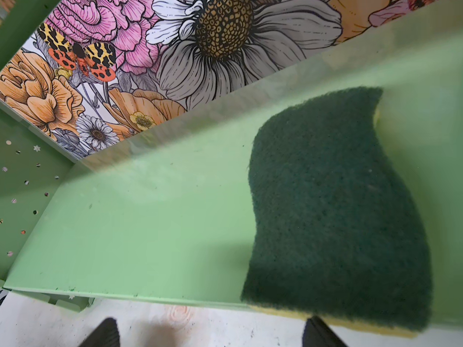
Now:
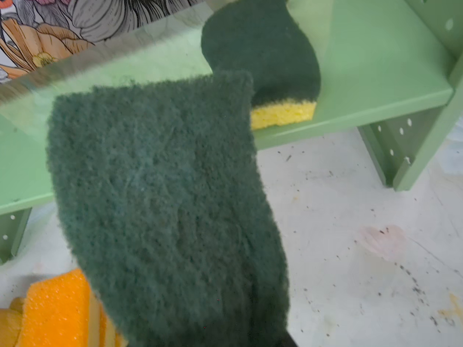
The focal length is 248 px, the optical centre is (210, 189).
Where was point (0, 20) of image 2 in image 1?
[107, 89]
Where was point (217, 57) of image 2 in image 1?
[267, 177]
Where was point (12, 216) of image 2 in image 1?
hidden
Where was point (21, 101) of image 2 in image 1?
[101, 175]
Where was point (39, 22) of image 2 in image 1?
[134, 89]
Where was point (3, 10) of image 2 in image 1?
[109, 82]
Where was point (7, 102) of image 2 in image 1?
[93, 173]
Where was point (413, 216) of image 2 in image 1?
out of view
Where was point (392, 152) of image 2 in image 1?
out of view
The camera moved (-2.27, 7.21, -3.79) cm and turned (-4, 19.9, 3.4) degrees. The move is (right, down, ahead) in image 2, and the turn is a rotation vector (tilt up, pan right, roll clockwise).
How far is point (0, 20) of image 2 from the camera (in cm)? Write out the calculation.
Same point in image 1: (107, 89)
Lens distortion: small, but non-square pixels can throw off triangulation
Depth ≈ 45.1 cm
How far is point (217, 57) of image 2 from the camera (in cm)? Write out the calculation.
Same point in image 1: (267, 177)
Lens distortion: small, but non-square pixels can throw off triangulation
Depth ≈ 17.7 cm
